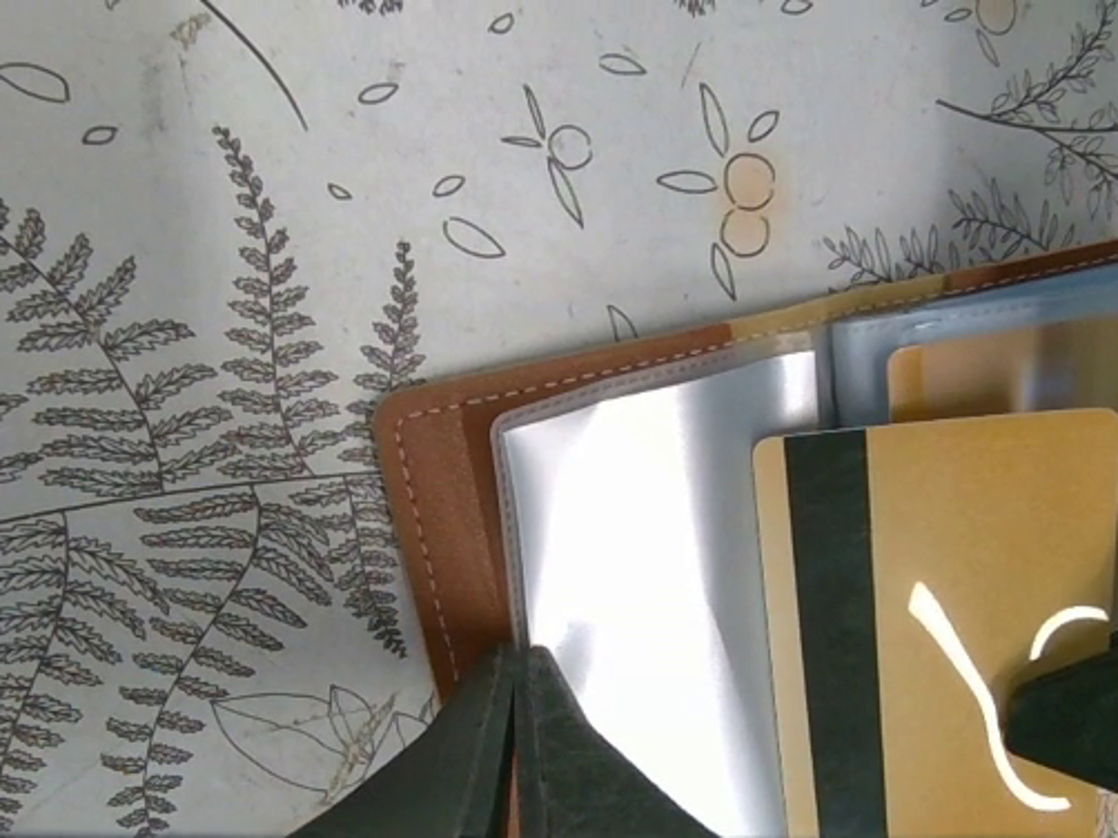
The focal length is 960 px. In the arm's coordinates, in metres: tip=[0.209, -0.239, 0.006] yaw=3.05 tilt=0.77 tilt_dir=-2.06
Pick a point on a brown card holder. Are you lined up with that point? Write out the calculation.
Brown card holder: pixel (437, 417)
Where the gripper would land if lowered vertically: (504, 655)
Error right in the picture: about -0.011 m
Error up in the picture: about 0.038 m
Picture right, in the arm's axes = (cos(yaw), sin(yaw)) = (cos(3.05), sin(3.05)) = (-0.996, 0.091)
Picture up, in the arm's axes = (-sin(yaw), cos(yaw)) = (-0.091, -0.996)
Move = error right * picture right + error up * picture up = -0.011 * (-0.996, 0.091) + 0.038 * (-0.091, -0.996) = (0.007, -0.039) m
Goal = tip + move = (0.209, -0.239) + (0.007, -0.039) = (0.216, -0.278) m
Distance to move = sqrt(0.007^2 + (-0.039)^2) = 0.040 m
Lined up (within 0.02 m)? 0.040 >= 0.02, so no
